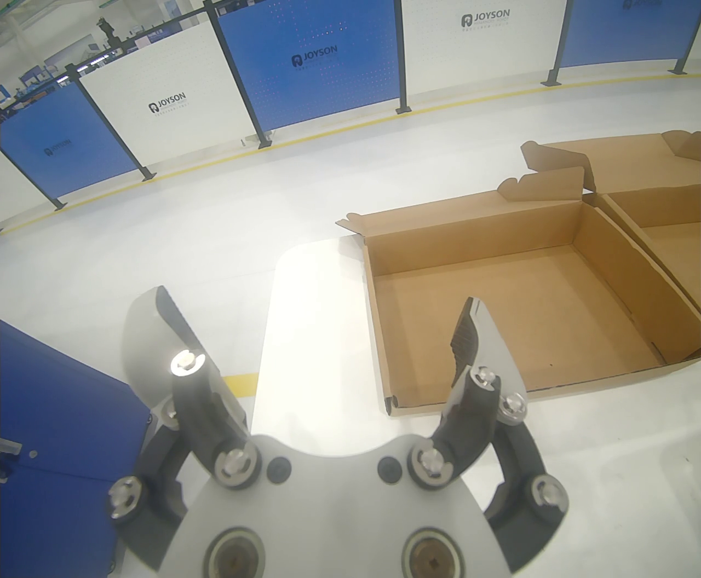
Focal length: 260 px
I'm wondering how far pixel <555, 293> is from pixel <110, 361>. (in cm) ~193.7 cm
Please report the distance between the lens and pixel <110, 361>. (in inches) It's roughly 55.0 in from the lens.
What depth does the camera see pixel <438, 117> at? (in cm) Roughly 245.2 cm from the viewpoint.
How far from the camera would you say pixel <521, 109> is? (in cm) Roughly 224.7 cm.
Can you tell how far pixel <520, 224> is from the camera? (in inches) The depth is 14.4 in.
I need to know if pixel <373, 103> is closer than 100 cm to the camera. nope
